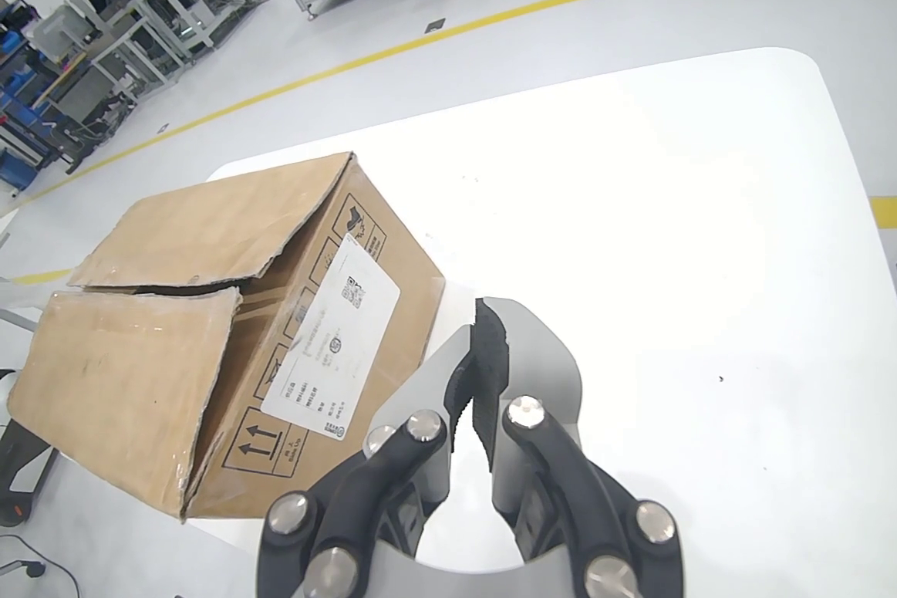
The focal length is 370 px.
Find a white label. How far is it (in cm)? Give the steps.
Position in the image: (332, 337)
Endpoints: (300, 426), (371, 256)
Apparent size = √((371 - 300)² + (426 - 256)²) = 184 px
Actual size ≈ 13.0 cm
Distance = focal length × actual size / apparent size = 370 × 13.0 / 184 = 26.1 cm
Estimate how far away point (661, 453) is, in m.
0.248
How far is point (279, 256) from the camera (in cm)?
23.2
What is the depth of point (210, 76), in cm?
335.7
